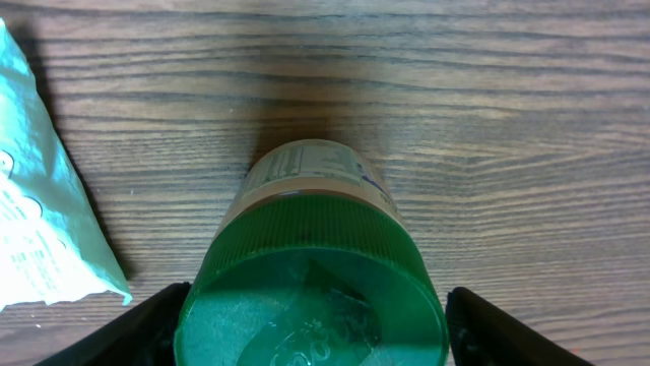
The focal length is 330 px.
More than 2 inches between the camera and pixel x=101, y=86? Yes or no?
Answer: Yes.
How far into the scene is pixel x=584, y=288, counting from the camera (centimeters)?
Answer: 17.7
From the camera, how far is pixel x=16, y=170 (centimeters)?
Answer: 12.2
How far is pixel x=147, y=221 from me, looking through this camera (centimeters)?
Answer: 15.7
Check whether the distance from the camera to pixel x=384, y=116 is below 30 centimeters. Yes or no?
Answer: Yes.
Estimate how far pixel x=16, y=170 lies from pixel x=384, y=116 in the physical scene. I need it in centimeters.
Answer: 14.4
